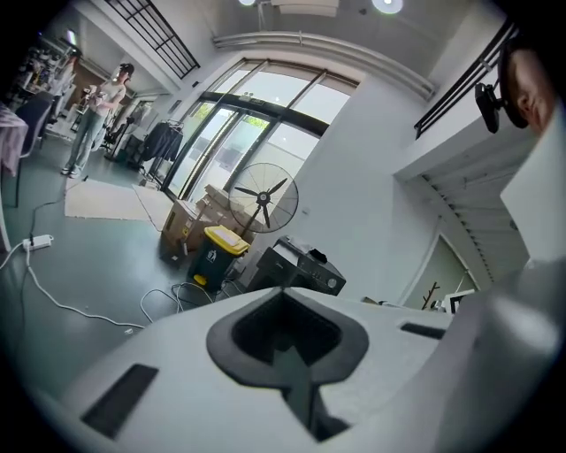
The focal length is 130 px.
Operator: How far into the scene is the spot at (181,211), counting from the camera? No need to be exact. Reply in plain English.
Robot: 1.3 meters.
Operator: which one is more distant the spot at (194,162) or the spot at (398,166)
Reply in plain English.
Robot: The spot at (194,162) lies farther out.
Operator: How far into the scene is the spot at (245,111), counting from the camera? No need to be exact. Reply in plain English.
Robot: Close to 2.2 meters.
